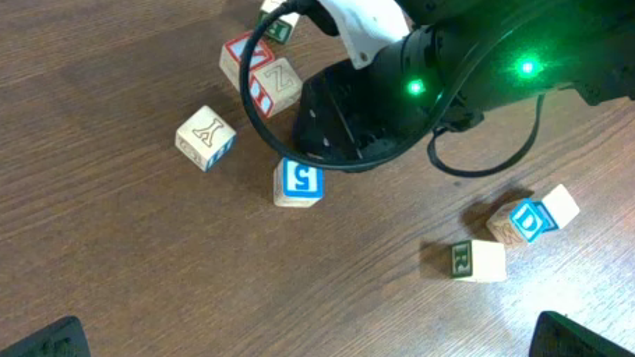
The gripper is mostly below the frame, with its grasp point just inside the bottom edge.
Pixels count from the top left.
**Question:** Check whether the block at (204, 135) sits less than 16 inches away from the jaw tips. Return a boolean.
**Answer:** true

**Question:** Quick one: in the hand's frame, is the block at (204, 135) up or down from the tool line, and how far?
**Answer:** down by 1.6 inches

